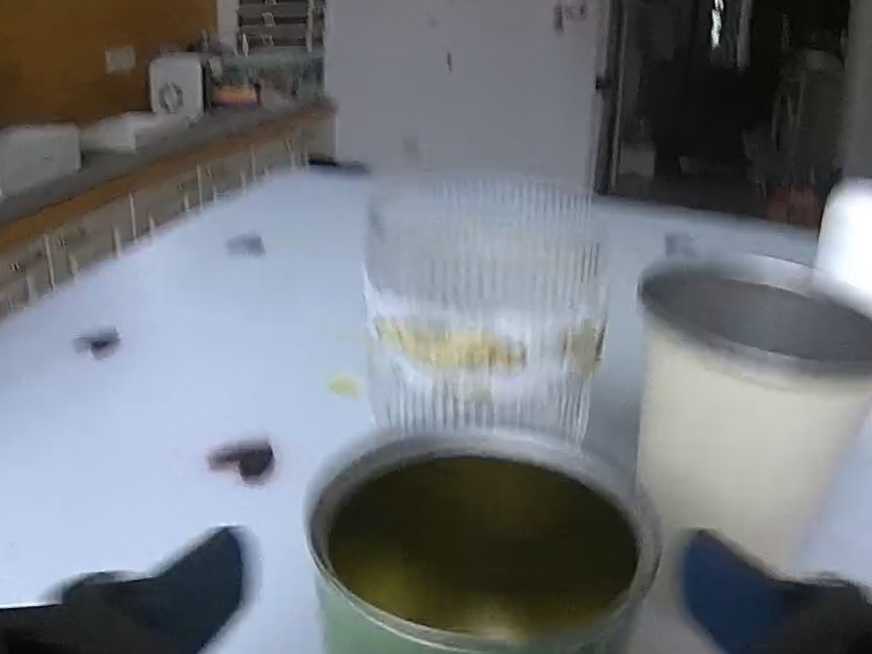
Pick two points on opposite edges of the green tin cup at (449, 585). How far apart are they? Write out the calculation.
True size ~ 6.3 cm
Endpoints: (318, 585), (651, 585)
Size in pixels = 651 - 318 = 333 px
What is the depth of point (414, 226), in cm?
22.4
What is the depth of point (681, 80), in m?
4.263
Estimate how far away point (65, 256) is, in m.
1.534
